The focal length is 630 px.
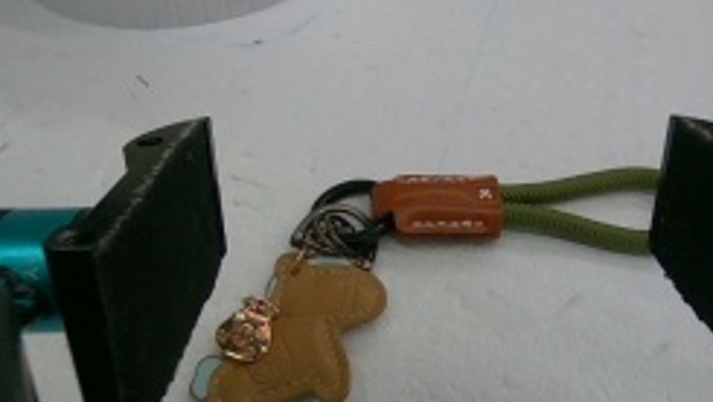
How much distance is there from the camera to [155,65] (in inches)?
9.73

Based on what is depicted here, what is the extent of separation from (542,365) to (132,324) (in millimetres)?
118

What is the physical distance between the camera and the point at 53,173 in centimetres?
21.4

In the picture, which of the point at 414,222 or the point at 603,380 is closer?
the point at 603,380

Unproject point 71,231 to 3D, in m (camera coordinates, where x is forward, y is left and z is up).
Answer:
(0.079, 0.035, -0.004)

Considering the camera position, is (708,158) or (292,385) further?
(292,385)

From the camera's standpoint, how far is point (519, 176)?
0.206 metres

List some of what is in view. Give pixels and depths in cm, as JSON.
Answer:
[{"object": "brown keychain", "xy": [298, 348], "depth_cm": 16.7}]

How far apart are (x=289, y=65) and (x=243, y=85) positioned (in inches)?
0.79

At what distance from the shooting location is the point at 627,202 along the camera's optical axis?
198 mm

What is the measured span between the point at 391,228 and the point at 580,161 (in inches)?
2.77

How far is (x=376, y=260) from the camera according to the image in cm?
18.8

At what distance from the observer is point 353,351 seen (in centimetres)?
17.0

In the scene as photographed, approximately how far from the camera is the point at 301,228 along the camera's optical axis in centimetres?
19.4

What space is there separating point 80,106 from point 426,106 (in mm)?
126

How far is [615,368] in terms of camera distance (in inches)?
6.47

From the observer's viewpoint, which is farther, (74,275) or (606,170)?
(606,170)

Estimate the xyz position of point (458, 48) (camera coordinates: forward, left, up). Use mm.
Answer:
(250, -41, 61)
